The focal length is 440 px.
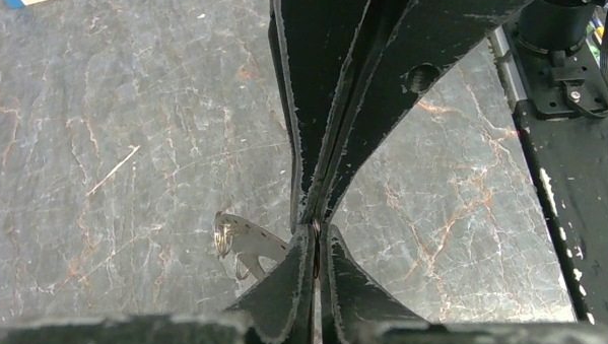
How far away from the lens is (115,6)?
59.8 cm

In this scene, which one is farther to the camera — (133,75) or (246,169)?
(133,75)

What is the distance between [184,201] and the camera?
410 mm

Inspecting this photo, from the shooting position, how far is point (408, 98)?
106 millimetres

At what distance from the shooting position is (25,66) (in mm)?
557

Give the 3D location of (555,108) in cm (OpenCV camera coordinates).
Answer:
(22.9, -5.8, 38.9)

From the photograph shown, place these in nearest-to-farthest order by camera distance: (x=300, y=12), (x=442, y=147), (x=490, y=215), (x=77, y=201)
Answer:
(x=300, y=12)
(x=490, y=215)
(x=442, y=147)
(x=77, y=201)

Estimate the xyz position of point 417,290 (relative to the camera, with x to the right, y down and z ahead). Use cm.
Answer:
(8.7, 9.1, 33.1)

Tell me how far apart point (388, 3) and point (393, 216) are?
29.9cm

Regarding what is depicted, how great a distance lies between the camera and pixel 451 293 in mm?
326

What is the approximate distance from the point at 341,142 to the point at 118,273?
32.7cm

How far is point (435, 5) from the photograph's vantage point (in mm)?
79

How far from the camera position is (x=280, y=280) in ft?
0.327

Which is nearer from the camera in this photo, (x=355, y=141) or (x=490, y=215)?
(x=355, y=141)

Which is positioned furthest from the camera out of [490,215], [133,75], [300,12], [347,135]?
[133,75]

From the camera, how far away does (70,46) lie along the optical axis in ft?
1.857

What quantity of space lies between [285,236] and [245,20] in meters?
0.296

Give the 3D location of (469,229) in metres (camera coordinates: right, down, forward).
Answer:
(0.135, 0.047, 0.351)

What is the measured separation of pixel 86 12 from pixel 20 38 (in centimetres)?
9.0

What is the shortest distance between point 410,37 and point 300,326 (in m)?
0.059

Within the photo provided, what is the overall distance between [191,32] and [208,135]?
167 millimetres

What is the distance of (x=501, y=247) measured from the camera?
33.8 centimetres

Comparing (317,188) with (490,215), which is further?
(490,215)
